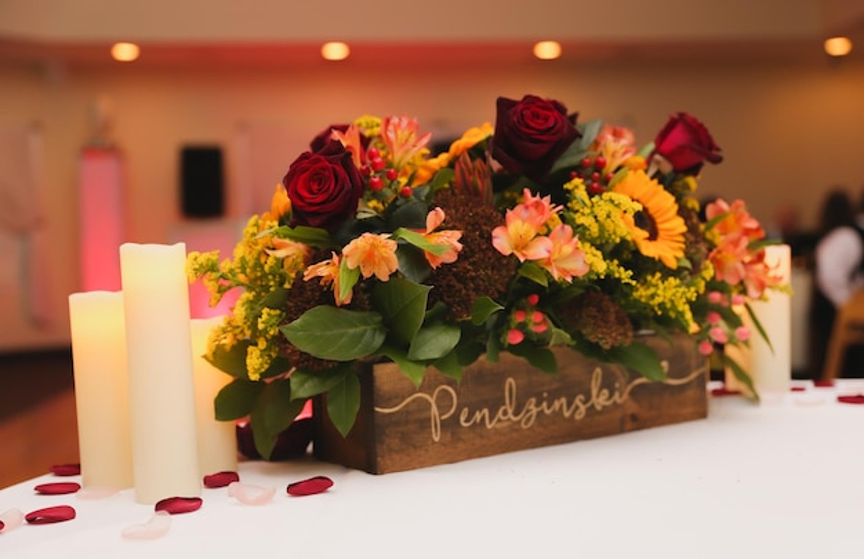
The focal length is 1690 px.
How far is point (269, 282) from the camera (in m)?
1.44
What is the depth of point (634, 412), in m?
1.59
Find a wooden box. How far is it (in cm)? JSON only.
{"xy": [509, 407], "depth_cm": 150.8}
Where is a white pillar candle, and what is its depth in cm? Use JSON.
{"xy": [159, 370], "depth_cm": 134.8}
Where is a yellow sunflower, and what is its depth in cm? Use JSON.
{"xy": [654, 218], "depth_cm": 155.2}
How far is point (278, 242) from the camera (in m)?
1.41
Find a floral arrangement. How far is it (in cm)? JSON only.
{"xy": [478, 257], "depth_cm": 142.7}
